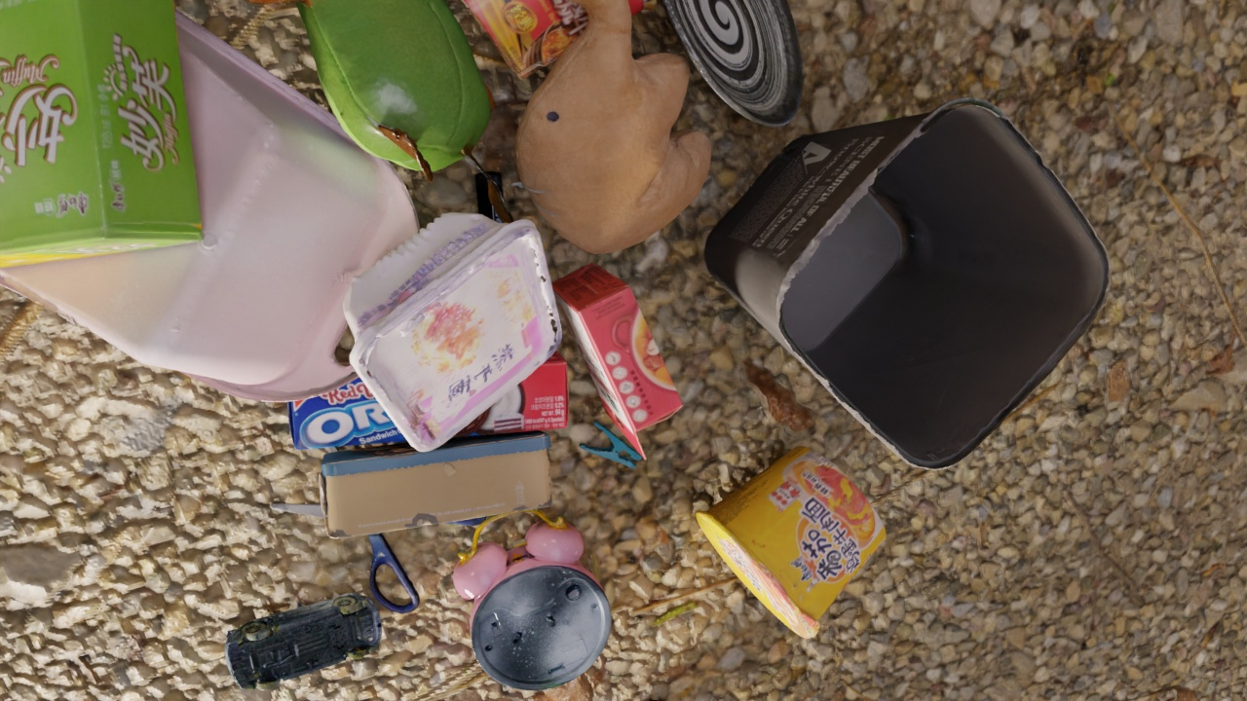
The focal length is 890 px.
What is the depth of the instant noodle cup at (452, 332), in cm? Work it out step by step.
Edges: (354, 371), (540, 234)
True size ≈ 15.3 cm
Size in pixels = √((540 - 354)² + (371 - 234)²) = 231 px
Depth = focal length × true size / size in pixels = 890 × 15.3 / 231 = 58.9 cm
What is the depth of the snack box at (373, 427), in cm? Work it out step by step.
Edges: (287, 417), (568, 390)
True size ≈ 21.7 cm
Size in pixels = √((568 - 287)² + (417 - 390)²) = 282 px
Depth = focal length × true size / size in pixels = 890 × 21.7 / 282 = 68.5 cm
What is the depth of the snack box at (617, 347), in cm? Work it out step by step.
Edges: (567, 275), (644, 454)
True size ≈ 15.0 cm
Size in pixels = √((644 - 567)² + (454 - 275)²) = 195 px
Depth = focal length × true size / size in pixels = 890 × 15.0 / 195 = 68.5 cm
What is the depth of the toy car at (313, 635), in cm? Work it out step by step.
Edges: (226, 661), (380, 617)
True size ≈ 13.0 cm
Size in pixels = √((380 - 226)² + (661 - 617)²) = 160 px
Depth = focal length × true size / size in pixels = 890 × 13.0 / 160 = 72.3 cm
